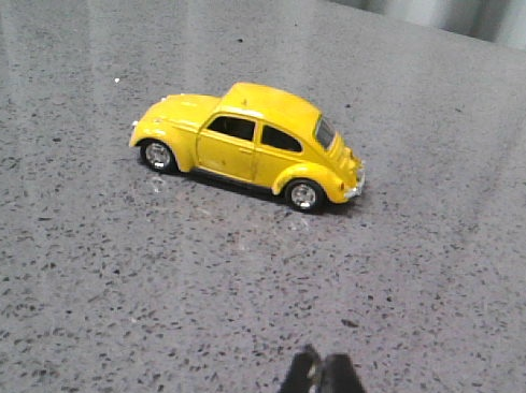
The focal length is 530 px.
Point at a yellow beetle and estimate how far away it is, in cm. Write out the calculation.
Pixel: (257, 134)
Edges: (147, 110), (362, 169)
Size in the image = √((362 − 147)² + (169 − 110)²) = 223 px
Physical size ≈ 10.4 cm
Distance = focal length × physical size ÷ size in the image = 530 × 10.4 ÷ 223 = 24.7 cm
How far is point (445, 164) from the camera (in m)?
0.318
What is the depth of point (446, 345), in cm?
19.4
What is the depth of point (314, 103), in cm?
35.2
